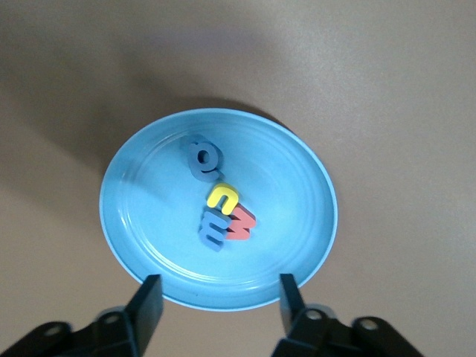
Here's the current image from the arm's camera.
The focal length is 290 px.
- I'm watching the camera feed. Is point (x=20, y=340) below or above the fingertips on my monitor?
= below
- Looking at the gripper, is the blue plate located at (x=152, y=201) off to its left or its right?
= left
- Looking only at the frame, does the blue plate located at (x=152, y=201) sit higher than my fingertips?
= yes
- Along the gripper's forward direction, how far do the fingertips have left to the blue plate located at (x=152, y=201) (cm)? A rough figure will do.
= 9
